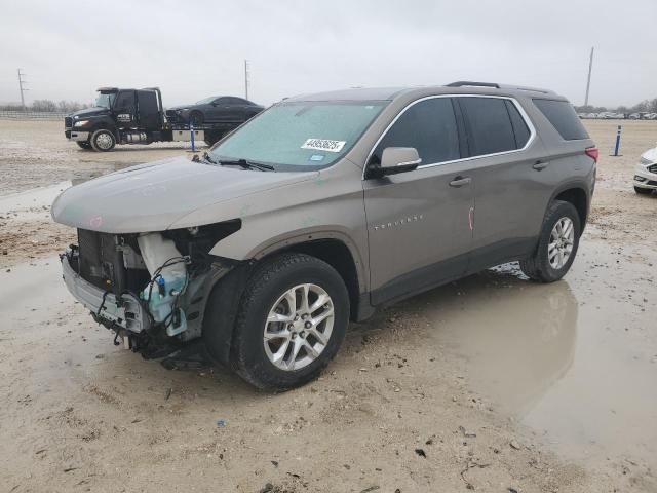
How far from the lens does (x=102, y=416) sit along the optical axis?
3.12 m

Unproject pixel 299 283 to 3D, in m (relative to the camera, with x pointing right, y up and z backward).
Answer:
(-0.17, -0.22, -3.23)

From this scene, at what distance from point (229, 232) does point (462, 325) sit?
2.33m

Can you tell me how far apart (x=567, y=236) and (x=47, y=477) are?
191 inches

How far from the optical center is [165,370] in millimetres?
3682

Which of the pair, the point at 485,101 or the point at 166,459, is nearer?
the point at 166,459

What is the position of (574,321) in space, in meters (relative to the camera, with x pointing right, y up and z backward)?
(2.09, -0.64, -4.59)

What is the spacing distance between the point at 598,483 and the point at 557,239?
10.3 ft

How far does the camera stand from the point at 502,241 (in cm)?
466

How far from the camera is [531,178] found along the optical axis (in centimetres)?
477

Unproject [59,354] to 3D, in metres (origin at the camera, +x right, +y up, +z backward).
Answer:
(-1.92, -0.77, -3.85)

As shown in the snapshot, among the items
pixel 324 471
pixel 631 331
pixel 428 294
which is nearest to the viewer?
pixel 324 471

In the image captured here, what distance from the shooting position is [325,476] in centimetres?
264

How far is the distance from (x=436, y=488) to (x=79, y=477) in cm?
172

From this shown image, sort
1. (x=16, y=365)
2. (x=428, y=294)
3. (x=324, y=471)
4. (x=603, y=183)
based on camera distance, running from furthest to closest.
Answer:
(x=603, y=183) > (x=428, y=294) > (x=16, y=365) > (x=324, y=471)

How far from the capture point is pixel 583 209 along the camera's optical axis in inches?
221

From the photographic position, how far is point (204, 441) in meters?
2.91

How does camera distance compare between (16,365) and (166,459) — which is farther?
(16,365)

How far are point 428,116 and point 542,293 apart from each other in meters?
2.30

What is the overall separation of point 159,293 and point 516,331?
288cm

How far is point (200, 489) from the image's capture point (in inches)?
100

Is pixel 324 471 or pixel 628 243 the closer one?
pixel 324 471

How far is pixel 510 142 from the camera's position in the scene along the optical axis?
184 inches
